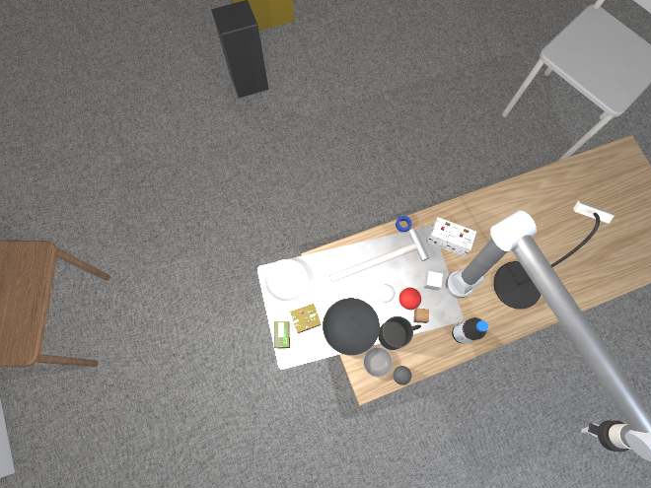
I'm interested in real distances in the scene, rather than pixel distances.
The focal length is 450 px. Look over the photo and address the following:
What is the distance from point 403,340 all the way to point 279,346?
387 millimetres

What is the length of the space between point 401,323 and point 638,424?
2.139ft

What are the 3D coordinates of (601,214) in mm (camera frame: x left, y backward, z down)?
(-691, -1100, -74)

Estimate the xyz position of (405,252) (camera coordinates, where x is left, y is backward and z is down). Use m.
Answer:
(-0.265, -1.470, 0.030)

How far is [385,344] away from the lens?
134.5 cm

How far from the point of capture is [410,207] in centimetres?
221.1

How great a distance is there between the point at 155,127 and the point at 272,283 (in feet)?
4.32

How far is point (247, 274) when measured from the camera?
82.60 inches

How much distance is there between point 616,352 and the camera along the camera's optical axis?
2.01 m

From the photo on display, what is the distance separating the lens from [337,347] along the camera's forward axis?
1.37 m

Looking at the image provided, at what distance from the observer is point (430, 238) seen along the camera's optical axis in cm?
145.4

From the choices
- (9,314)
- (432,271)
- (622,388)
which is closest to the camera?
(622,388)

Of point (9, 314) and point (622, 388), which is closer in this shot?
point (622, 388)

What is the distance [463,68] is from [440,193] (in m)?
0.77

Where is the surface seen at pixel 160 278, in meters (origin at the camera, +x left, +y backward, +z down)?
(0.752, -2.087, 0.159)

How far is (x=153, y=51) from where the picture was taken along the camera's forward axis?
2.45 meters

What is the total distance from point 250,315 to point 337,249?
2.417 feet

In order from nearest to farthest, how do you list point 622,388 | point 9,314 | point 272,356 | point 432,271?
1. point 622,388
2. point 432,271
3. point 9,314
4. point 272,356

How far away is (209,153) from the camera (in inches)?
89.78

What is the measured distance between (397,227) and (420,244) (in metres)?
0.09

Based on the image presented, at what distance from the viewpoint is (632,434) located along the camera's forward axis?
0.93m

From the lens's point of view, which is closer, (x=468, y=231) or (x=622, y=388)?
(x=622, y=388)
